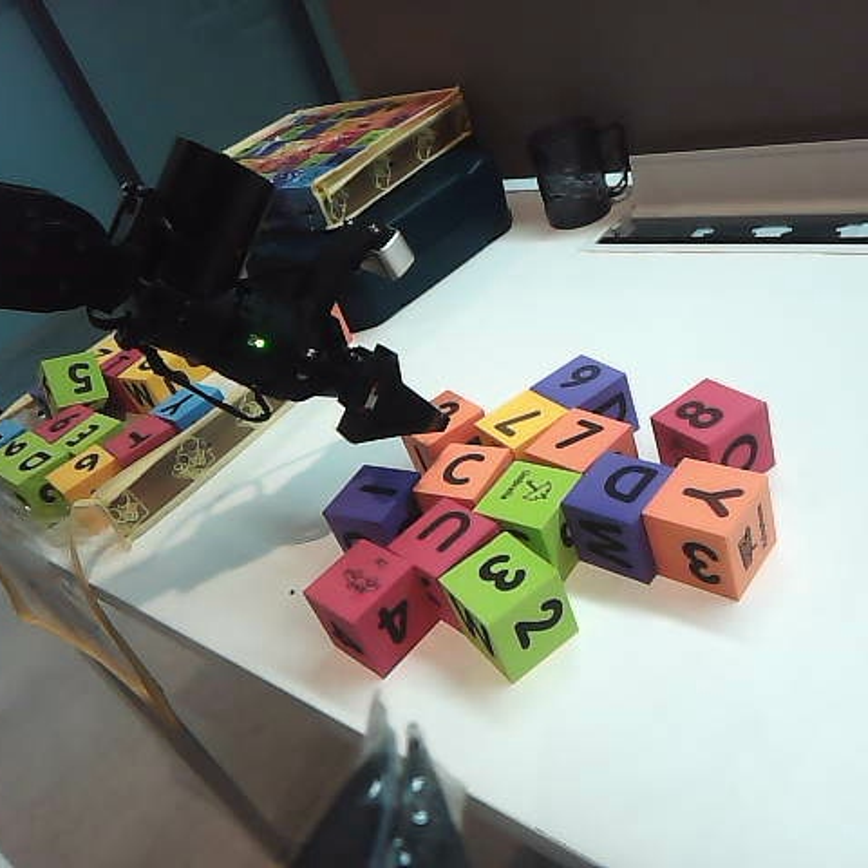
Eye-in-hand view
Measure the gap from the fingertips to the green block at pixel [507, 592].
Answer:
0.349 m
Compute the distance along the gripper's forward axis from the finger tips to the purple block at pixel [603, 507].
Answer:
0.317 m
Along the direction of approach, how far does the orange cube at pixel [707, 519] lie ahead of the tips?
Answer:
0.288 m
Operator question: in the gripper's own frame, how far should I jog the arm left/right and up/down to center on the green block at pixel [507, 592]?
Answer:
0.020 m to the right, 0.222 m down
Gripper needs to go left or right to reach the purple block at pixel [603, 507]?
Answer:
right
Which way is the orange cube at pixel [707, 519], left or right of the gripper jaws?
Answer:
right
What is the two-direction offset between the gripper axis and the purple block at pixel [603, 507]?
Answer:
0.075 m to the right, 0.201 m down
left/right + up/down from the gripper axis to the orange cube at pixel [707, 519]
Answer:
0.126 m to the right, 0.187 m down
